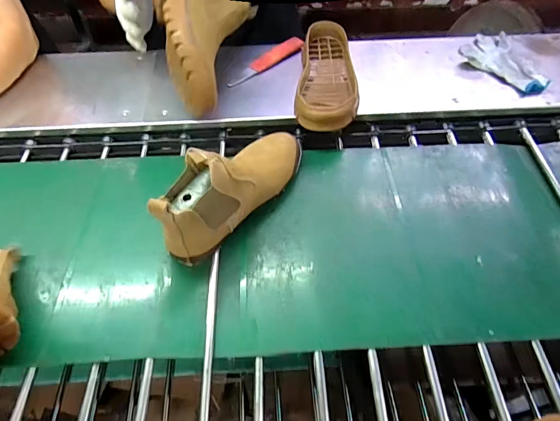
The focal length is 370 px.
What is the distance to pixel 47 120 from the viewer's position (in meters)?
0.77

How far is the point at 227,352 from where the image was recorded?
0.48 metres

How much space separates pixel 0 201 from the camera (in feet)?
2.03

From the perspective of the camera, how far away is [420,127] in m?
0.70

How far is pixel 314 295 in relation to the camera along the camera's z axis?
0.51 m

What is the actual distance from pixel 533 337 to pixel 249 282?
375 mm

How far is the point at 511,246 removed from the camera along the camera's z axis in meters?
0.56

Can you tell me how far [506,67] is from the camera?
2.406ft

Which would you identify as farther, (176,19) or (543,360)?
(176,19)

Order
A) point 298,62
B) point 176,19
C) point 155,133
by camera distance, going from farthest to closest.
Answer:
point 298,62 → point 155,133 → point 176,19

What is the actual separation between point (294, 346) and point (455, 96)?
21.46 inches

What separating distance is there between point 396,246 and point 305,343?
19.9 centimetres

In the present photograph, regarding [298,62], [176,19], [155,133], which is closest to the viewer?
[176,19]

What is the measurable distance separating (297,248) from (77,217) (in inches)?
13.73

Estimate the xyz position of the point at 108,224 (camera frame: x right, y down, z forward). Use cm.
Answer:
(-26.6, 2.1, 57.8)

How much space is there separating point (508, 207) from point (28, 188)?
79.6 centimetres

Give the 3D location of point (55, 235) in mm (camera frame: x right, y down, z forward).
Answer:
(-343, 38, 570)

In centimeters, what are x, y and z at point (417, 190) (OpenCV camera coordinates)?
(22.8, -3.3, 61.6)

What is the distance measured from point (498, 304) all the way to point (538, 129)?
0.39 m

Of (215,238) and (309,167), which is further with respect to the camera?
(309,167)

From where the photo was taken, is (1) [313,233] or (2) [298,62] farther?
(2) [298,62]

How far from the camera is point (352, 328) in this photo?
0.48 metres

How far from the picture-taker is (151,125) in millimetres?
698
